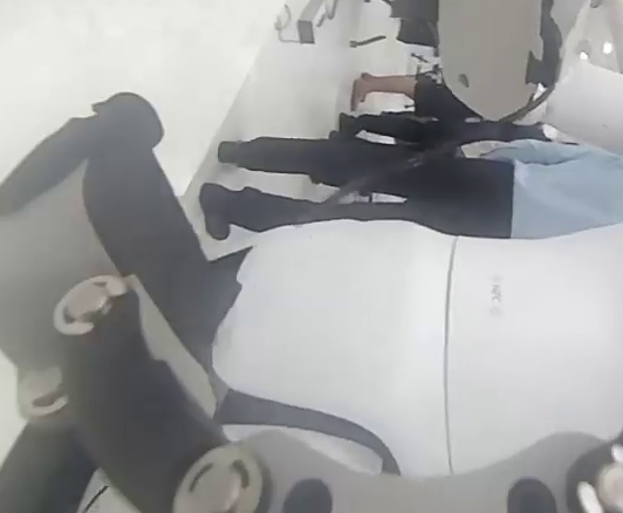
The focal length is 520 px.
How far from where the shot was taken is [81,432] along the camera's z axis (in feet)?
0.253

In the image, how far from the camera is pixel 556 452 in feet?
0.213

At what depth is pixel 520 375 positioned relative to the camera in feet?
1.321

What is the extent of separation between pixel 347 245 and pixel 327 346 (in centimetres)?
9.5

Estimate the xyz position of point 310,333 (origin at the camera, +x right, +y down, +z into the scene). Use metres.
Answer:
(0.007, 0.056, 0.466)

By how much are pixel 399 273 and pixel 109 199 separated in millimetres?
389

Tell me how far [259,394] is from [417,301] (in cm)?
14.3

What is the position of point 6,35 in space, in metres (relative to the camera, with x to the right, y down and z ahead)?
(-0.140, -0.109, 0.270)

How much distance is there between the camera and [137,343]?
81 mm

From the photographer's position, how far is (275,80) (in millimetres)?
2419

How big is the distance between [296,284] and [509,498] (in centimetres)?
42.7

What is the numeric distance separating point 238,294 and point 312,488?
0.444m

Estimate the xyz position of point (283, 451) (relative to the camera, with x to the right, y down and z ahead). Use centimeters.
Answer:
(-0.2, 2.2, 7.2)

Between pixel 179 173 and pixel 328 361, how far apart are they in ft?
0.620

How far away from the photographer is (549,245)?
47.0 centimetres

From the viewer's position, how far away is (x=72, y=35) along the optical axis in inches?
12.01

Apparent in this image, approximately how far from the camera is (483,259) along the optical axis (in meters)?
0.463

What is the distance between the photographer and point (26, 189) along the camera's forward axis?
9.3 cm
